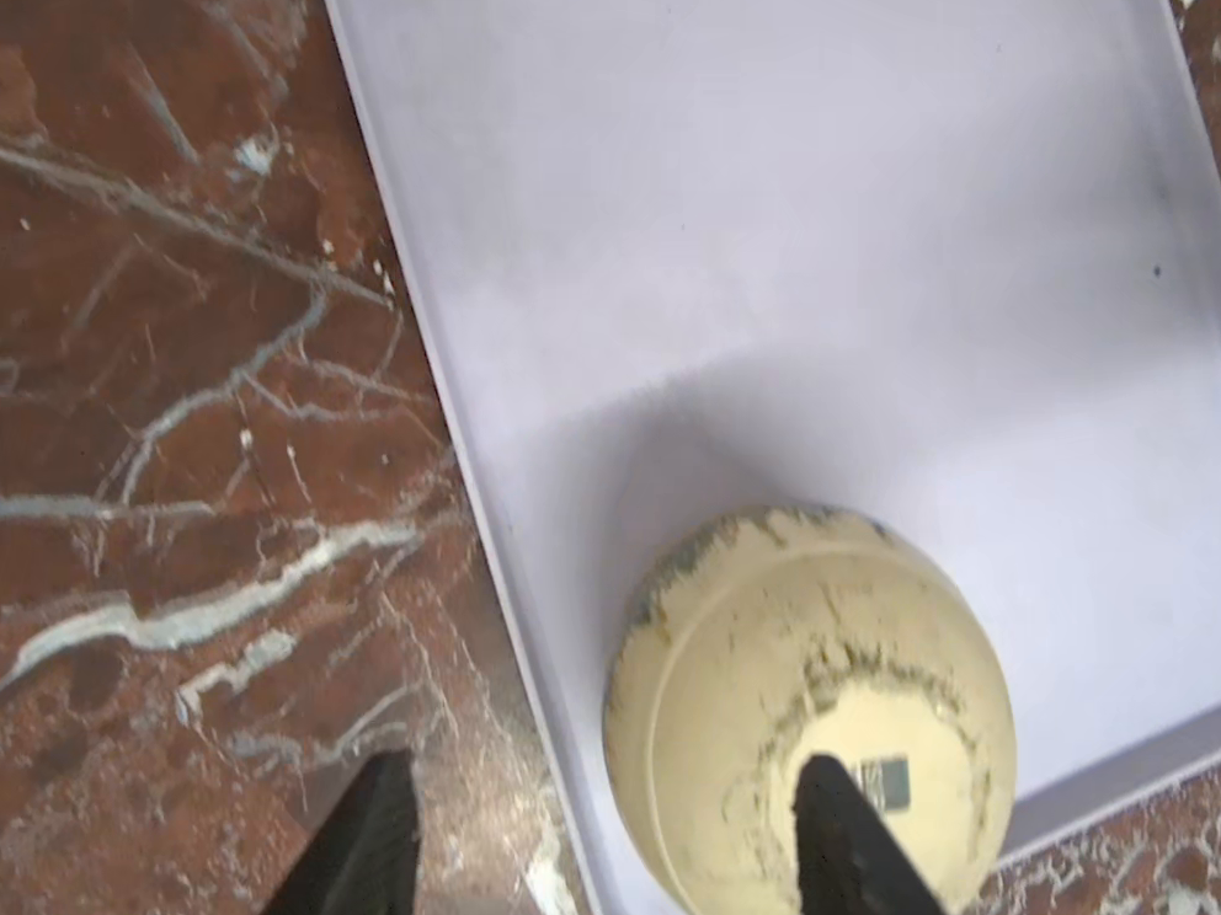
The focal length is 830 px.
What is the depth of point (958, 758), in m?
0.178
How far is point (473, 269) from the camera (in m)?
0.254
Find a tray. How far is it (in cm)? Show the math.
Position in the image: (748, 7)
Endpoints: (435, 371), (1208, 147)
Size in pixels = √((1208 − 435)² + (371 − 147)²) = 805 px
True size ≈ 27.1 cm
Depth = focal length × true size / size in pixels = 830 × 27.1 / 805 = 27.9 cm
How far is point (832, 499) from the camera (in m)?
0.270
